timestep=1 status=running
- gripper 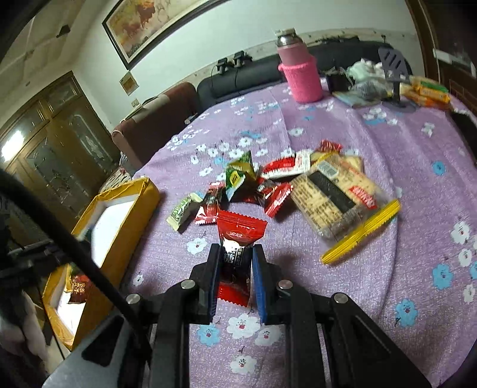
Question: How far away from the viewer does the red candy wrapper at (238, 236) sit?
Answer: 0.119 m.

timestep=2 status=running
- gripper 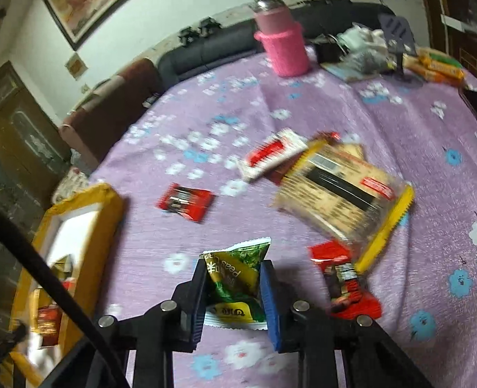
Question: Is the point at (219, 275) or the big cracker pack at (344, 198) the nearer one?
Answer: The point at (219, 275).

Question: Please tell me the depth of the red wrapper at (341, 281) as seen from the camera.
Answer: 0.112 m.

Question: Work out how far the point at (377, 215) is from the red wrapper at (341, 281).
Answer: 0.049 m.

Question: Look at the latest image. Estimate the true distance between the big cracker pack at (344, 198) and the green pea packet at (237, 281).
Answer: 0.091 m.

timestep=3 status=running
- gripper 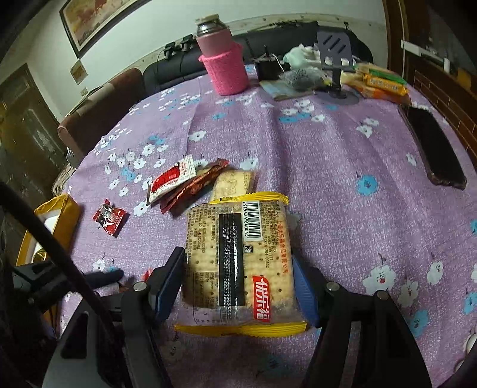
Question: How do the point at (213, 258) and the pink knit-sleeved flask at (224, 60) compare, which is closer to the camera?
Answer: The point at (213, 258).

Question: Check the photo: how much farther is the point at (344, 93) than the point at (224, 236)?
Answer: 0.133 m.

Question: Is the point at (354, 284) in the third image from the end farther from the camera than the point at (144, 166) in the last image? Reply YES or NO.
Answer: NO.

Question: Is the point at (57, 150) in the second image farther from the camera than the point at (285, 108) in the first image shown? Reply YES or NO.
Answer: YES.

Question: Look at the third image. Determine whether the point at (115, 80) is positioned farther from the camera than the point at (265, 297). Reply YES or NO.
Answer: YES.

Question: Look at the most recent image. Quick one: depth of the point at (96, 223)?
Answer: 0.215 m.

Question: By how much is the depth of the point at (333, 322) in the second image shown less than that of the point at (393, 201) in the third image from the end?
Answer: 0.046 m.

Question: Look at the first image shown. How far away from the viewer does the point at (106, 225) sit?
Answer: 0.322 m.

